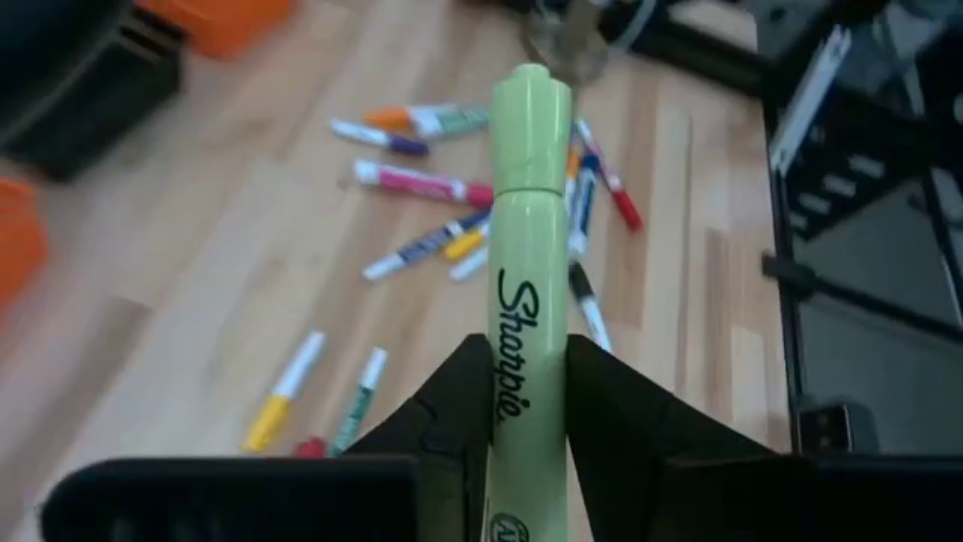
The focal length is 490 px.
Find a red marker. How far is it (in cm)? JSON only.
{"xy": [623, 202], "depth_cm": 46.2}
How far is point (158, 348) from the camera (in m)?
0.32
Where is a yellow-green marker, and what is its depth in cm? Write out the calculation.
Pixel: (530, 112)
Edges: (489, 303), (566, 303)
Span in the image = 566 - 489 = 77 px
Actual span ≈ 1.4 cm
Depth = focal length × actual span / span in the image = 490 × 1.4 / 77 = 8.9 cm
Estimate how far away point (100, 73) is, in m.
0.41
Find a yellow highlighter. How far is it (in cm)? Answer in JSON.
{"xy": [470, 241], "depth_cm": 40.5}
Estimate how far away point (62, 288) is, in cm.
32.2
